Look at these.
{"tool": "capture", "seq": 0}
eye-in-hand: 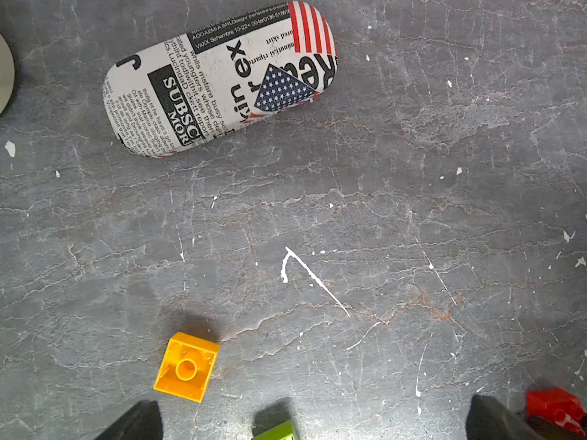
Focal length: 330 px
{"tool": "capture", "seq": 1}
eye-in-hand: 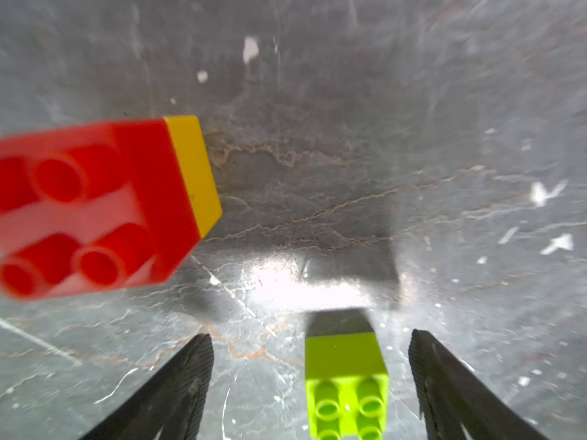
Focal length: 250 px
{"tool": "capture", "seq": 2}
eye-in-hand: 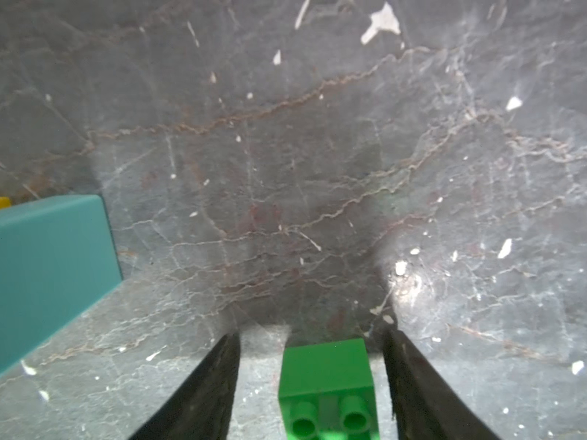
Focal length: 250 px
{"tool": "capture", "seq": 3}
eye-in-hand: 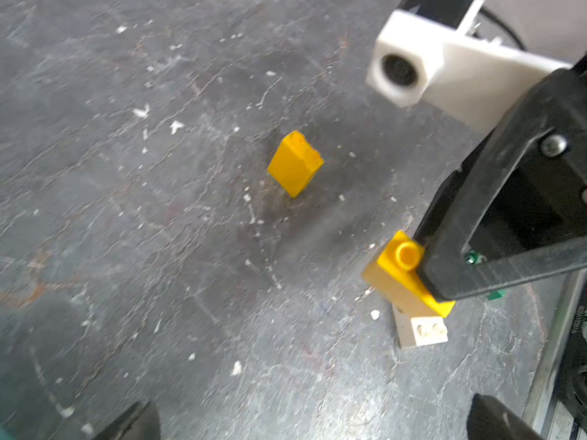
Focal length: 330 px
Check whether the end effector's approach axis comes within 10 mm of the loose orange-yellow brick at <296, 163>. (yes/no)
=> no
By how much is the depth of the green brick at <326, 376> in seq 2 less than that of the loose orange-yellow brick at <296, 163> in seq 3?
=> 158 mm
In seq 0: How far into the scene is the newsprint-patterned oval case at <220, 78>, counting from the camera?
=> 213 mm
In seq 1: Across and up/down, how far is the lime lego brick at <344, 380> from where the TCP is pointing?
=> right: 12 mm, then down: 6 mm
